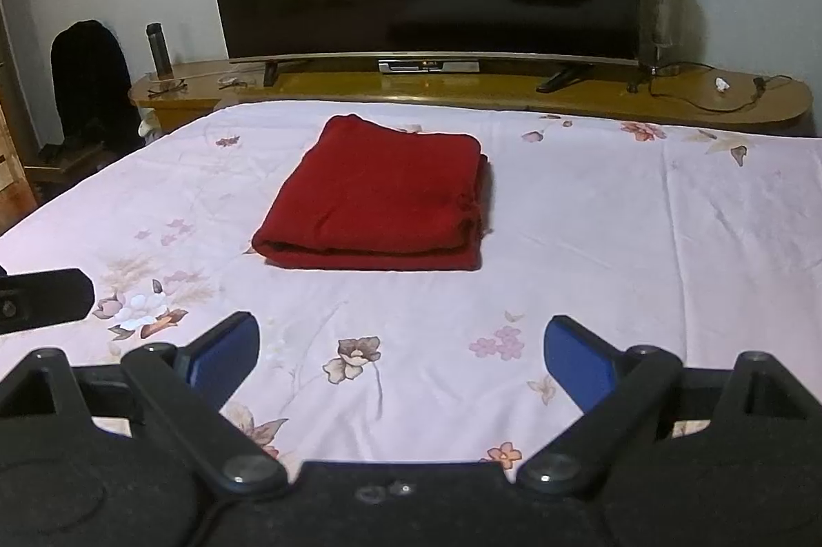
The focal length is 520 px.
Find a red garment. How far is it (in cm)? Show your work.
Location: (376, 197)
Edge pixels: (281, 189), (479, 200)
Apparent span = sqrt((479 - 281)**2 + (200 - 189)**2) = 198 px
Physical span ~ 21.1 cm
Distance = focal length * physical span / apparent span = 520 * 21.1 / 198 = 55.4 cm
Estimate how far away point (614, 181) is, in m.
0.568
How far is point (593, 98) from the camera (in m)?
1.032
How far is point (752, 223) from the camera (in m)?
0.461
